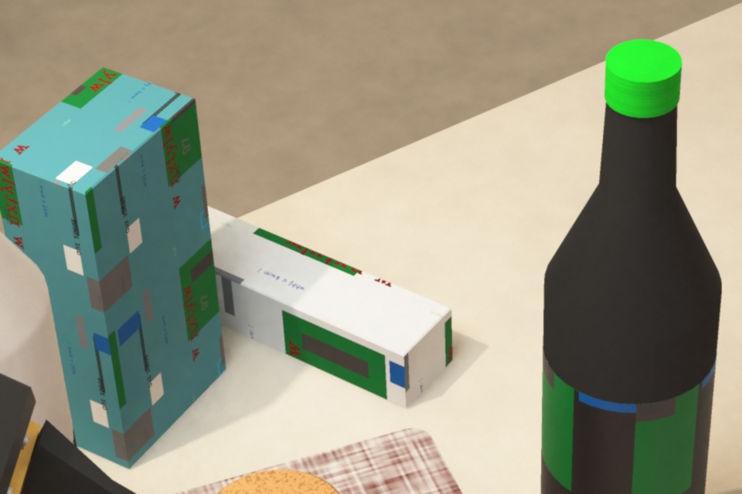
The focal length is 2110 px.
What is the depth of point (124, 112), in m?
1.026
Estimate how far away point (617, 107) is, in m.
0.835
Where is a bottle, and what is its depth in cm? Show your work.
Location: (631, 306)
Opposite edges: (547, 265), (717, 268)
Size in the image = √((717 − 547)² + (268 − 265)²) = 170 px
Physical size ≈ 7.2 cm
Depth = focal length × physical size ÷ size in the image = 2110 × 7.2 ÷ 170 = 89.4 cm
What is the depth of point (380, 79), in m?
2.949
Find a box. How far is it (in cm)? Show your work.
Location: (328, 312)
Opposite edges: (298, 359), (339, 262)
Size in the image = √((339 − 298)² + (359 − 262)²) = 105 px
Physical size ≈ 5.8 cm
Depth = focal length × physical size ÷ size in the image = 2110 × 5.8 ÷ 105 = 116.6 cm
